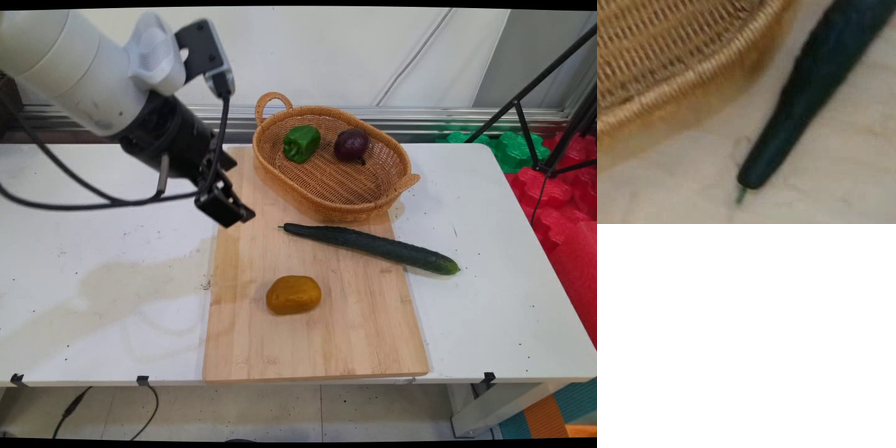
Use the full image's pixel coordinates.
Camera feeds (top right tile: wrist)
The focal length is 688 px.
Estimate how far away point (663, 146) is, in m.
0.467
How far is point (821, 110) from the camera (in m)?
0.450
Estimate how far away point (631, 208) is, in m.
0.462
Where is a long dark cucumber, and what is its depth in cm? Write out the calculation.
Location: (850, 36)
Edge pixels: (817, 22), (861, 56)
Apparent span = √((861 − 817)² + (56 − 22)²) = 56 px
Real span ≈ 3.5 cm
Depth = focal length × real span / apparent span = 688 × 3.5 / 56 = 43.0 cm
